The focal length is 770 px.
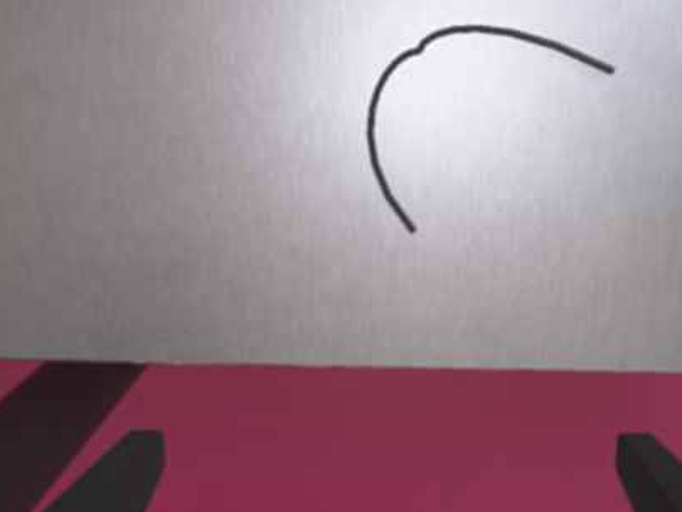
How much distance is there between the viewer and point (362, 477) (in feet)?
3.833

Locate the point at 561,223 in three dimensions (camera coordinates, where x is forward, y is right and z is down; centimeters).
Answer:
(43.1, 12.6, -1.9)

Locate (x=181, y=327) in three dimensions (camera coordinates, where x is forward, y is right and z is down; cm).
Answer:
(46.9, -9.6, 4.3)

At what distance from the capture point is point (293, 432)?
1.157 metres

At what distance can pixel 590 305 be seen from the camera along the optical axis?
1.454ft

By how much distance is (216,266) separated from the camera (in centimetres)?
45.7

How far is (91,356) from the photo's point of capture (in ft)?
1.573

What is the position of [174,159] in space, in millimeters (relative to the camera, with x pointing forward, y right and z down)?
(441, -94, -55)

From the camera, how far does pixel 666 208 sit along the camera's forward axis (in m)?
0.424

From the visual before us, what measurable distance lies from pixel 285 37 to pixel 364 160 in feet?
0.260

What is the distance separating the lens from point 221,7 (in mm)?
416

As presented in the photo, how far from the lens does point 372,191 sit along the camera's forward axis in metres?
0.436

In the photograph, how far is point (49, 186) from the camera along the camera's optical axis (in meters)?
0.452
